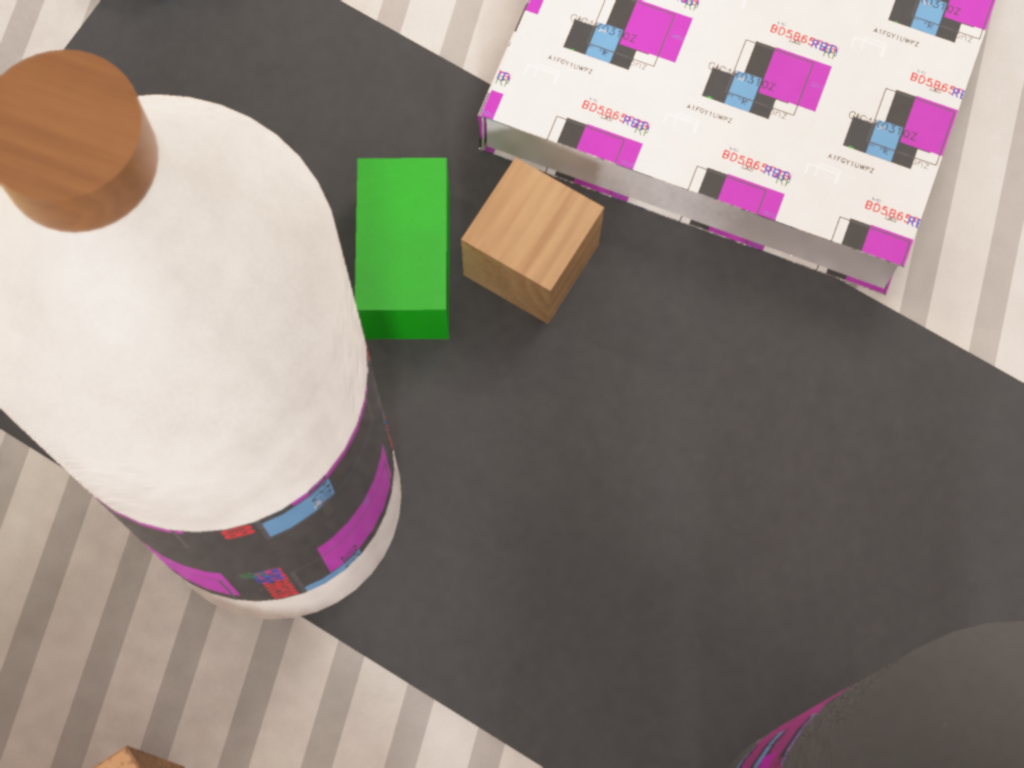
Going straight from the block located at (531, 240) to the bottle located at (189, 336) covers 26 cm.
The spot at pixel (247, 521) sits 45 cm from the camera.
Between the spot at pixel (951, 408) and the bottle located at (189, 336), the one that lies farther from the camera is the spot at pixel (951, 408).
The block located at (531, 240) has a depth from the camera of 60 cm.
